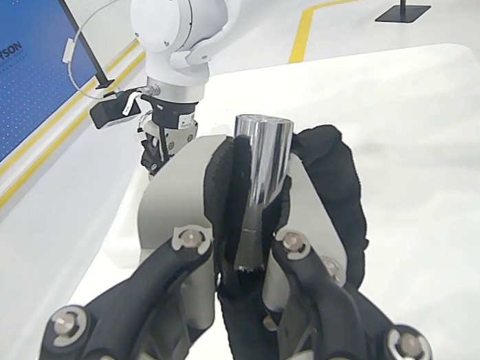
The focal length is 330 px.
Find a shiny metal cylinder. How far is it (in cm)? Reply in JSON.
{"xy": [261, 139], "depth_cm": 10.6}
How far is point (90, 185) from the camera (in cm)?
180.9
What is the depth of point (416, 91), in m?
0.58
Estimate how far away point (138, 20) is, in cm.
35.2
